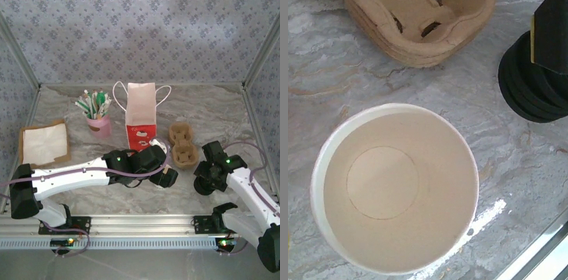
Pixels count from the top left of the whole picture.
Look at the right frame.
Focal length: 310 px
(1) Ignoring left-right and up-down, how far ahead of the fingers along the approach axis is the cardboard carrier at [415, 1], in centimetres? Roughly is fine.
Solution: About 22 cm, forward only.
(2) In tool terms, how much left/right and up/down until the tool tip points at the cardboard carrier at [415, 1], in centimetres? Roughly is fine.
Solution: Move 2 cm to the left and 5 cm up to align with the cardboard carrier at [415, 1].
(3) If the gripper were to line up with the white paper cup at [393, 188], would it shift left or right?
Solution: I'd say left.
